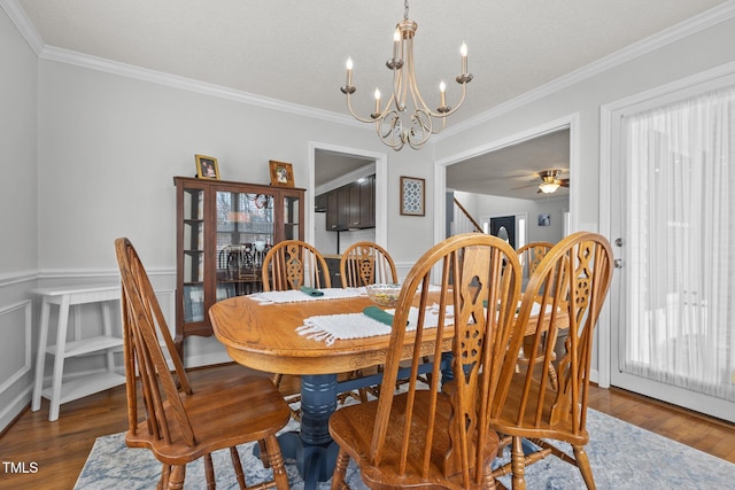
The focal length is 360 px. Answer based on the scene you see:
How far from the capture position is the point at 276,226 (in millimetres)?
3072

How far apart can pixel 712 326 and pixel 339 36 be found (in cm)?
287

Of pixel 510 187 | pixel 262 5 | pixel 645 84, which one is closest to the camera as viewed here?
pixel 262 5

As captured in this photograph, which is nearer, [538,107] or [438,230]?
[538,107]

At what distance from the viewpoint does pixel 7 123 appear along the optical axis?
6.77 ft

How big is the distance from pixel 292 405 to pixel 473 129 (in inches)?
124

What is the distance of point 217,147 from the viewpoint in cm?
314

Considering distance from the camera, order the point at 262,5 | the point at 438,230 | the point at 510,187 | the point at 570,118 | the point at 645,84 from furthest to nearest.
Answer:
the point at 510,187
the point at 438,230
the point at 570,118
the point at 645,84
the point at 262,5

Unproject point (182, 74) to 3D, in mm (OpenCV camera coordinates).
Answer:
(-1475, -1361, 2875)

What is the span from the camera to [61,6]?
206cm

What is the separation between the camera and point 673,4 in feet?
6.66

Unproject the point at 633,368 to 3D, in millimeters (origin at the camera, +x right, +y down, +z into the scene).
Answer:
(1821, 850, 2477)

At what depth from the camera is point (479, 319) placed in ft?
2.76

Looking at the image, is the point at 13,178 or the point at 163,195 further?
the point at 163,195

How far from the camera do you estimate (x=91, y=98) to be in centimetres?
267

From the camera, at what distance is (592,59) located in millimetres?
2613

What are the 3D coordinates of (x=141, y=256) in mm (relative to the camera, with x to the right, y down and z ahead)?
(-1768, 90, 2832)

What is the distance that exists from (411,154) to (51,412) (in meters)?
3.72

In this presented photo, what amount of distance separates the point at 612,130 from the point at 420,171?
1997 millimetres

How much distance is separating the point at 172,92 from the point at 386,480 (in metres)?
3.23

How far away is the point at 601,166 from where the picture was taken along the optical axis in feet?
8.70

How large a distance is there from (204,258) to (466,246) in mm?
2476

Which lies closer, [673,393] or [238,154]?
[673,393]
